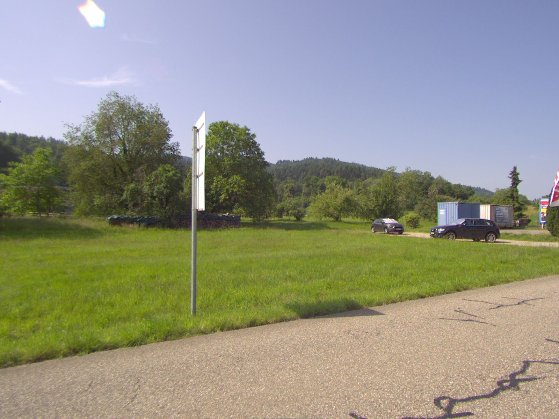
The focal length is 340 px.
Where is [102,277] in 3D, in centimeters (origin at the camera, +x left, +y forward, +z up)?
(454, 895, -168)

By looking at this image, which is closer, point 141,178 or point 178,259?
point 178,259

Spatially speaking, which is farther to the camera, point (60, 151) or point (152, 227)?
point (60, 151)

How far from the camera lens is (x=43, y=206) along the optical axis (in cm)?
3685

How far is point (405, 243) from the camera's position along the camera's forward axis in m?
18.0

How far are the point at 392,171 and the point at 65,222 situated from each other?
48357 millimetres

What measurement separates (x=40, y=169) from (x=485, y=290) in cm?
4181

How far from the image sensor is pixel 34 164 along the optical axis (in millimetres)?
36132

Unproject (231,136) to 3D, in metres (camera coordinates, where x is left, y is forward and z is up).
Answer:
(5.93, 42.55, 8.67)

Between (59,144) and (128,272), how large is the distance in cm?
3886

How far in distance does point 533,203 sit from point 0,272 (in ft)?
161

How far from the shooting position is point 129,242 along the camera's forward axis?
63.1 feet

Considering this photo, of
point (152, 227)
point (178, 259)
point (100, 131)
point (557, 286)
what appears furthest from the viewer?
point (100, 131)

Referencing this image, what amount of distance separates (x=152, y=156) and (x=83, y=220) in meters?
11.1

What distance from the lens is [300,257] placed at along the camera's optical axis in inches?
507

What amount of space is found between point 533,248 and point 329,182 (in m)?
37.5

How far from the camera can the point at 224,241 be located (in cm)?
1987

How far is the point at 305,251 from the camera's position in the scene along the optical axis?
14559 millimetres

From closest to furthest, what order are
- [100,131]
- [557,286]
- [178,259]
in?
[557,286] → [178,259] → [100,131]

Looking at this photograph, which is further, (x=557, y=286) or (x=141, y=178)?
(x=141, y=178)

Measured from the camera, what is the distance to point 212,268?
10298 millimetres

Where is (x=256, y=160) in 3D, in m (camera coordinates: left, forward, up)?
(2.88, 44.66, 6.05)

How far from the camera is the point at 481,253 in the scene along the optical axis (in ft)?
47.4
